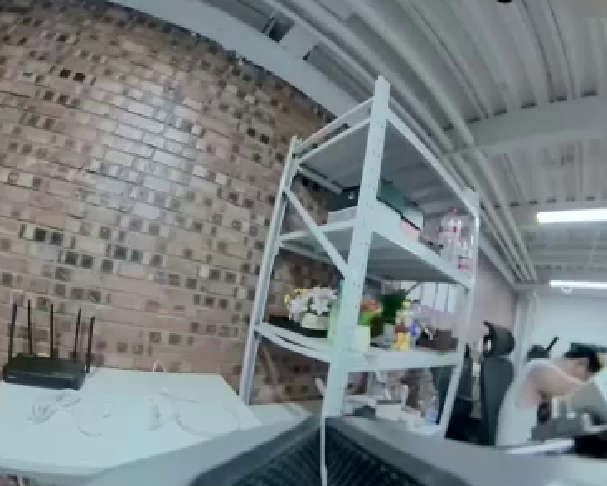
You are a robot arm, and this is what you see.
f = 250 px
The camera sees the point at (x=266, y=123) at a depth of 49 in.
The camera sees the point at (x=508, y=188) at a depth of 114 in.
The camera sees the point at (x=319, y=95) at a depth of 58 in.
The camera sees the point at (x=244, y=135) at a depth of 47 in.
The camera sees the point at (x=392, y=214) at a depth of 32 in.
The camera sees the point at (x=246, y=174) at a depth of 46 in.
